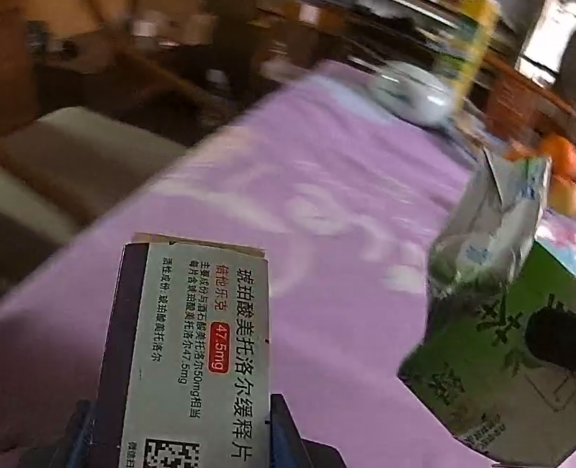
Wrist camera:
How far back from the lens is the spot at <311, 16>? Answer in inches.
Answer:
Somewhere near 80.8 in.
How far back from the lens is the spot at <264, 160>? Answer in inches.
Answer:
Somewhere near 16.1 in.
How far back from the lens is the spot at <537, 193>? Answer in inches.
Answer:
Somewhere near 4.6 in.
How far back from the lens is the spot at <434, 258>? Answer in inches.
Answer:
Somewhere near 4.6 in.
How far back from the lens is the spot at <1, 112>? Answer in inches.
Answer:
Somewhere near 31.4 in.
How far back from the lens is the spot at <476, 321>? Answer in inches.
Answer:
Somewhere near 5.3 in.
